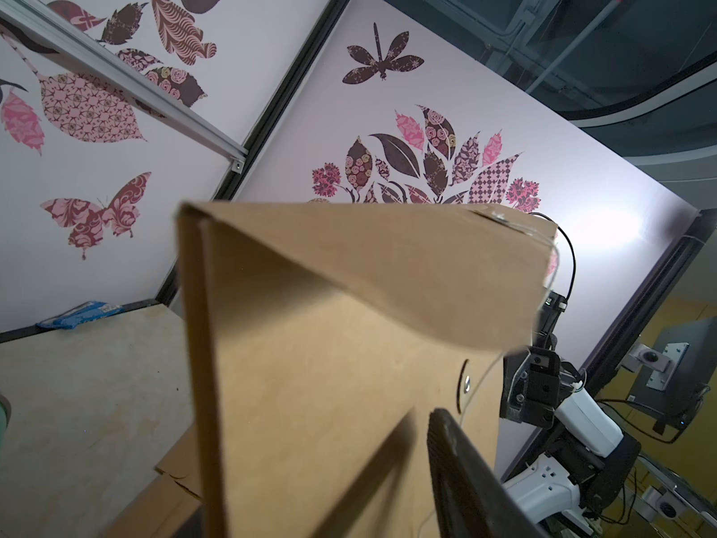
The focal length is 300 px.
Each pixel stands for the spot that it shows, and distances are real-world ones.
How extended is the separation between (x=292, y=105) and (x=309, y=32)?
0.173 m

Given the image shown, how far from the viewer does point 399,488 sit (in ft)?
0.308

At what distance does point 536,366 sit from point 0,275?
0.722 m

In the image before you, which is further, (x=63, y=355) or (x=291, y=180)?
(x=291, y=180)

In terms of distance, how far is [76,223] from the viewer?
1.616 feet

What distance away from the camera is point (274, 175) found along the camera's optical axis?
0.802 metres

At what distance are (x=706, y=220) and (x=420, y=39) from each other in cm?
79.1

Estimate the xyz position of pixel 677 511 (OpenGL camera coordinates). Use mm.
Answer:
(680, -484, -668)

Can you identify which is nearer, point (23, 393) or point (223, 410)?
point (223, 410)

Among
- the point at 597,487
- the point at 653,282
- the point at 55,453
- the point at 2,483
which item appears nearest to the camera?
the point at 2,483

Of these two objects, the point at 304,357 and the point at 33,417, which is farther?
the point at 33,417

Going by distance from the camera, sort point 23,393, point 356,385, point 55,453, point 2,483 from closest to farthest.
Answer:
point 356,385 → point 2,483 → point 55,453 → point 23,393

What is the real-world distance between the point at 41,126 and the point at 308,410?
0.547 m

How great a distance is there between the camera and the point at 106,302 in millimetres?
641

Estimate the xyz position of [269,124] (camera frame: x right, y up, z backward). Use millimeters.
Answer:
(-234, 359, -779)

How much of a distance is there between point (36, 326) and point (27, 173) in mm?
262

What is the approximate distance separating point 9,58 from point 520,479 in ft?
2.929

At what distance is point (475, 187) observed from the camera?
766mm

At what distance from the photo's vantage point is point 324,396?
0.214 ft

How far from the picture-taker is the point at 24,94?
344mm

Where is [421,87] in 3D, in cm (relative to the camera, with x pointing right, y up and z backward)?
(16.0, 43.7, -76.0)

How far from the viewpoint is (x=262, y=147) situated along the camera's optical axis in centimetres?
79.4

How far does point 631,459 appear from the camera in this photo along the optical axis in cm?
47.8
